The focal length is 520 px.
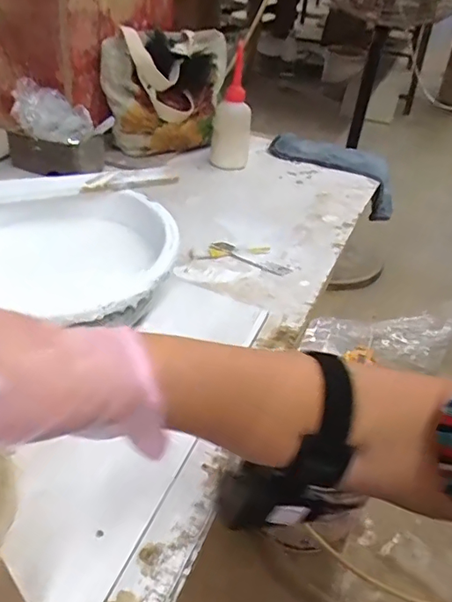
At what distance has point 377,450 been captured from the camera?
300mm

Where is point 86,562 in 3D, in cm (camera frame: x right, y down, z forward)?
(-9.2, 17.4, 34.0)

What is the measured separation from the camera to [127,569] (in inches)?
13.63

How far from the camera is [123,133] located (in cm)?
81.9

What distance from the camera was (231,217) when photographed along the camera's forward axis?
72.4 centimetres

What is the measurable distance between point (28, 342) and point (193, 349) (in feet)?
0.289

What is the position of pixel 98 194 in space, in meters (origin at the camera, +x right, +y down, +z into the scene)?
(-0.134, -0.112, 0.552)

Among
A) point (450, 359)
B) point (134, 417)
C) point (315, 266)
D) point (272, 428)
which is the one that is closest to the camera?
point (134, 417)

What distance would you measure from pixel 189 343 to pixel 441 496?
6.70 inches

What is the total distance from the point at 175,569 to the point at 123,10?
0.764m

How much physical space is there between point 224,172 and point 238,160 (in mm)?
39

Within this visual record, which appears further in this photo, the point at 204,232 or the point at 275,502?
the point at 204,232

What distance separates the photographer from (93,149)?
767 mm

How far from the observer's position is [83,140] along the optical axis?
2.437ft

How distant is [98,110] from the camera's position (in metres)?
0.812

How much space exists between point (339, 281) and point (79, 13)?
123.4cm

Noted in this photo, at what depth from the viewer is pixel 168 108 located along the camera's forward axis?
2.615 feet

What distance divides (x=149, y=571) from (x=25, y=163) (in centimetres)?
62.0

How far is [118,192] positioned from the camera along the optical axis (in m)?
0.554

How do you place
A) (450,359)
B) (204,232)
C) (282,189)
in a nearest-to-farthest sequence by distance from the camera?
(204,232) → (282,189) → (450,359)

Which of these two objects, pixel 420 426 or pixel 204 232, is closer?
pixel 420 426

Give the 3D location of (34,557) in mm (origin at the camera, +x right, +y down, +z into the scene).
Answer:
(-126, 170, 340)

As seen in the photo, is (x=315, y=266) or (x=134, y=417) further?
(x=315, y=266)
